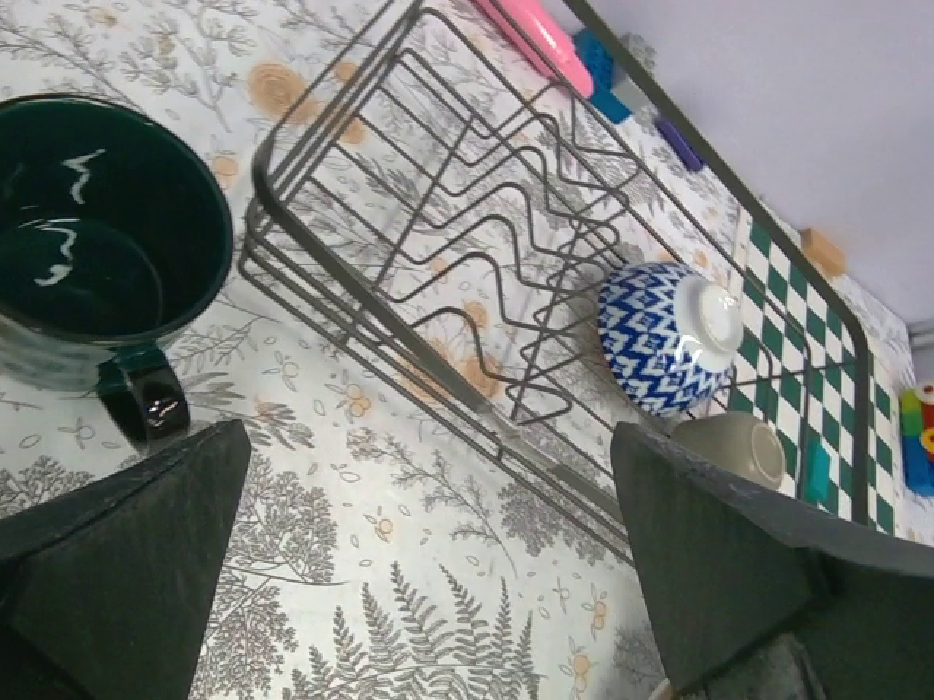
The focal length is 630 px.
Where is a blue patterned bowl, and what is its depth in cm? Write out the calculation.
Location: (673, 336)
Opposite edges: (657, 262), (687, 411)
Apparent size = sqrt((687 - 657)^2 + (411 - 262)^2) = 152 px
Real size ≈ 10.3 cm
Distance = focal length * real size / apparent size = 630 * 10.3 / 152 = 42.7 cm
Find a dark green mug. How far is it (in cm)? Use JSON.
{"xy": [82, 255], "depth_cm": 27.4}
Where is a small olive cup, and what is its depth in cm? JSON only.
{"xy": [731, 445], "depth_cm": 40.6}
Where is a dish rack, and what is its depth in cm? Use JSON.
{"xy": [440, 248], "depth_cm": 40.0}
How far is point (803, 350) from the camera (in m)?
0.651
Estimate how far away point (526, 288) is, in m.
0.437
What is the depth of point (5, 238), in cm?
25.3
